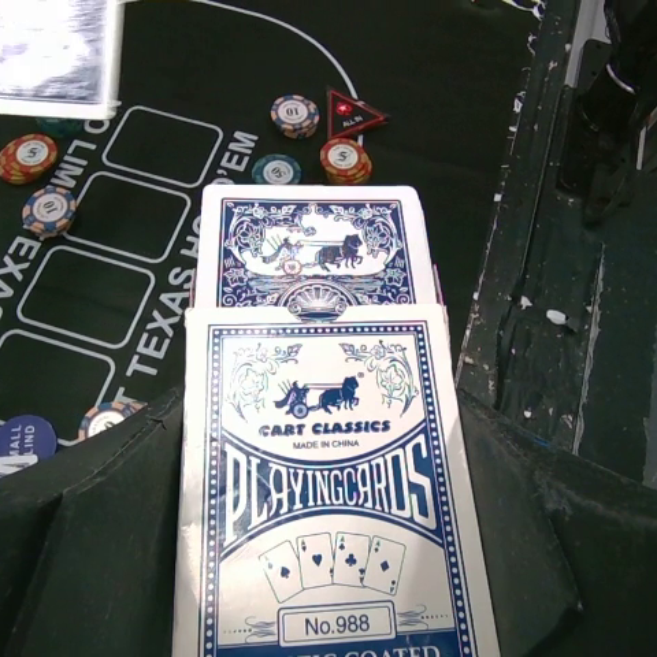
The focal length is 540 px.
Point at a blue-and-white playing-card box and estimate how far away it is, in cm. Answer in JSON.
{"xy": [329, 539], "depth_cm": 11.3}
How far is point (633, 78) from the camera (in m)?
0.448
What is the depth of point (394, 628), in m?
0.107
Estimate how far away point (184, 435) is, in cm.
11.9
